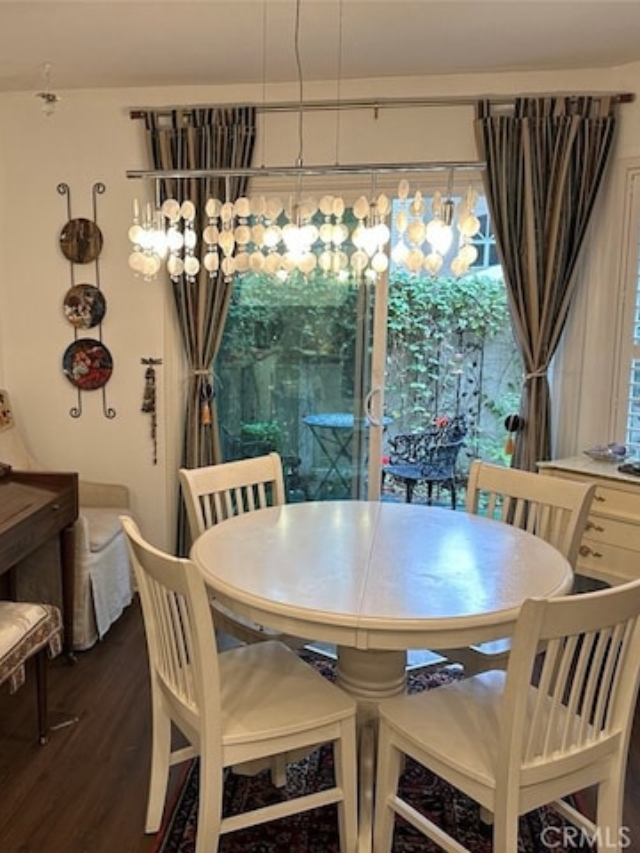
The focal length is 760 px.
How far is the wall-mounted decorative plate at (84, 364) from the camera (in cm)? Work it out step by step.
Edges: (87, 337), (87, 392)
Physical size: about 29.5 cm
Size in the image = 392 - 337 = 55 px
Depth = focal length * physical size / size in the image = 760 * 29.5 / 55 = 407.6 cm
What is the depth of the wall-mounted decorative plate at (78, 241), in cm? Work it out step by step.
Edges: (81, 217), (81, 265)
Physical size: about 25.0 cm
Size in the image = 265 - 217 = 48 px
Depth = focal length * physical size / size in the image = 760 * 25.0 / 48 = 395.8 cm
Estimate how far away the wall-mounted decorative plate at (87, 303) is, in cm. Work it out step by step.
Edges: (85, 283), (85, 330)
Physical size: about 25.1 cm
Size in the image = 330 - 283 = 47 px
Depth = focal length * physical size / size in the image = 760 * 25.1 / 47 = 405.9 cm
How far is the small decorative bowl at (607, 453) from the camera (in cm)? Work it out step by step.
Edges: (583, 451), (627, 451)
Physical size: about 19.6 cm
Size in the image = 627 - 583 = 44 px
Depth = focal length * physical size / size in the image = 760 * 19.6 / 44 = 338.5 cm
